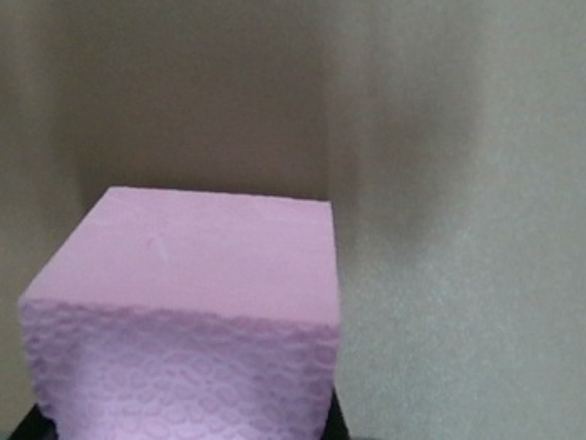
Between the point at (523, 59) and the point at (9, 375), which is further from where the shot was taken? -> the point at (9, 375)
how far away is the point at (181, 173) from the camera in this shot
[metres] -> 0.177 m
Which is farther from the spot the photo was taken from, the point at (39, 353) or the point at (5, 17)? -> the point at (5, 17)
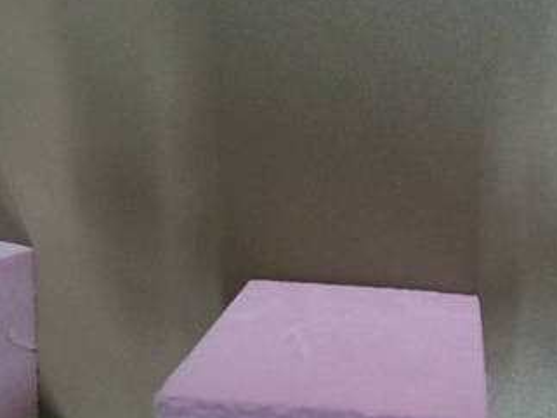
Between the point at (9, 290) and the point at (443, 398), which is further from where the shot was taken? -> the point at (9, 290)
how far away is the point at (198, 224) from the camera in this shot
[metres] -> 0.183 m
Which is farther from the spot the photo was taken from, the point at (288, 339) or the point at (304, 101)? -> the point at (304, 101)
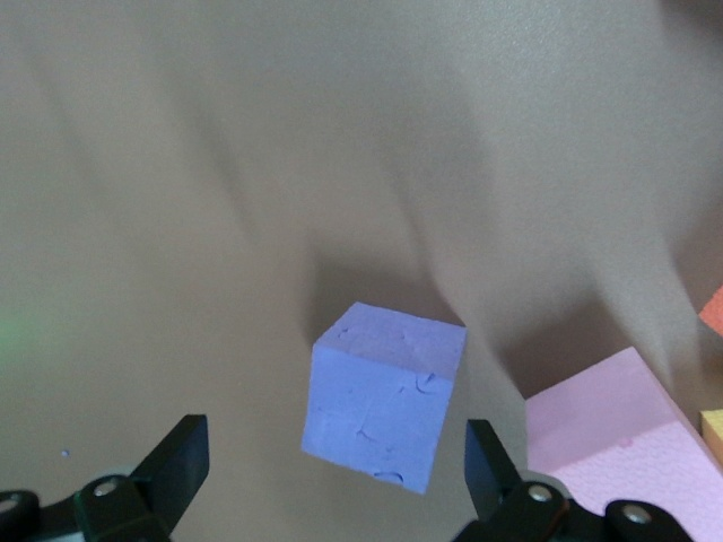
Between the point at (106, 34) and the point at (20, 260), which is further from where the shot was taken? -> the point at (20, 260)
how far away is the point at (234, 288) from the camera in this shot
[metres] -> 0.265 m
Which is farther from the spot the photo was taken from, the point at (542, 510) or the point at (254, 101)? -> the point at (254, 101)
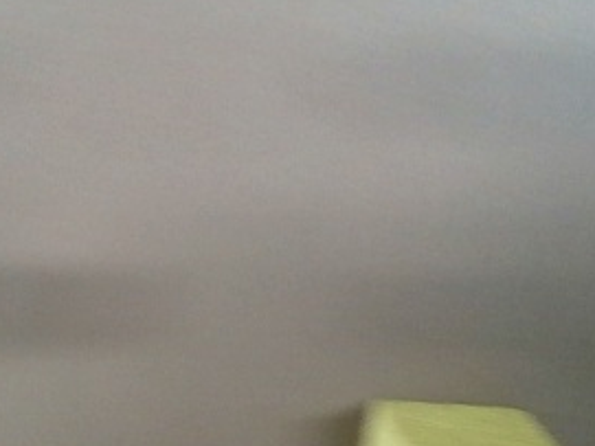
how far away is the point at (238, 75) from the camera in this shot
[metres] -> 0.290 m
Which is farther from the spot the photo was taken from, the point at (563, 374) or the point at (47, 201)? -> the point at (563, 374)
